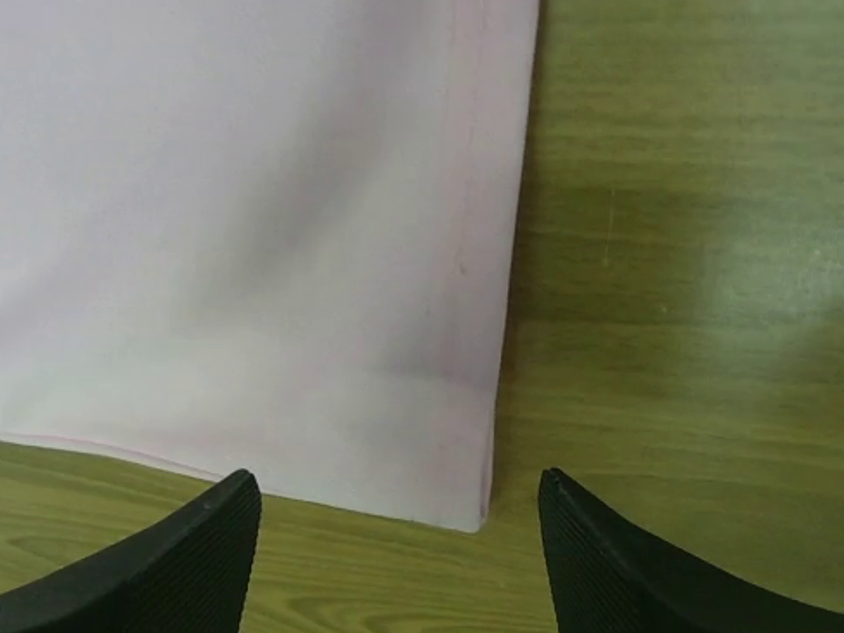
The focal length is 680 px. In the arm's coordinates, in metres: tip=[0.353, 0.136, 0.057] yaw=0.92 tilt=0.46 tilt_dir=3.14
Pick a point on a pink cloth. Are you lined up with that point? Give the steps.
Pink cloth: pixel (188, 221)
Spot straight below the gripper: (443, 395)
Error right in the image: about -0.068 m
Error up in the image: about 0.044 m
Image right, in the arm's axes = (cos(yaw), sin(yaw)) = (cos(0.92), sin(0.92)) = (0.606, 0.796)
Image up, in the arm's axes = (-sin(yaw), cos(yaw)) = (-0.796, 0.606)
Move = error right * image right + error up * image up = -0.068 * (0.606, 0.796) + 0.044 * (-0.796, 0.606) = (-0.076, -0.027) m
Target = tip + move = (0.353, 0.136) + (-0.076, -0.027) = (0.277, 0.109) m
Length of the move = sqrt((-0.076)^2 + (-0.027)^2) = 0.081 m
Lined up (within 0.02 m)? 0.081 >= 0.02, so no
